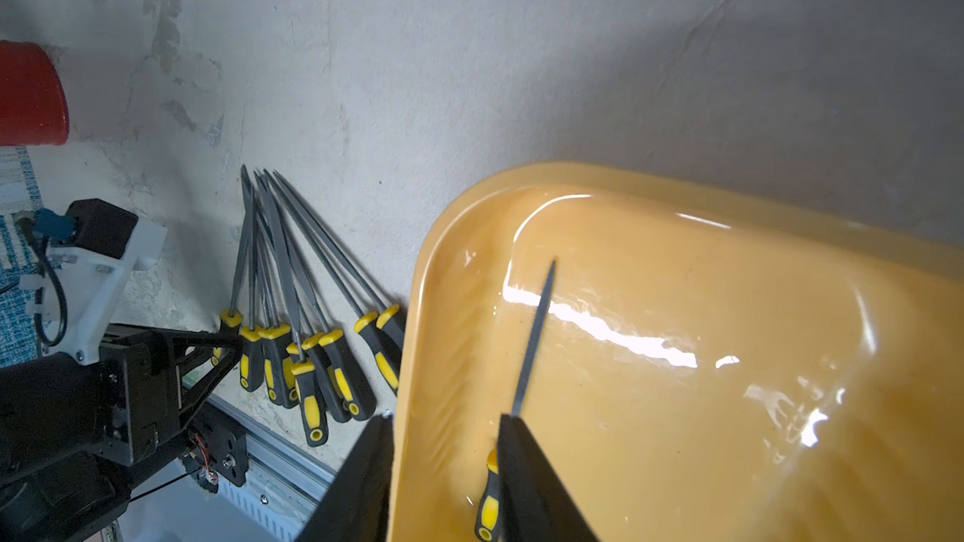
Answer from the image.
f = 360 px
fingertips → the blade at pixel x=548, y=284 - 9.4 cm
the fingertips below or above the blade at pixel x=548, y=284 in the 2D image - below
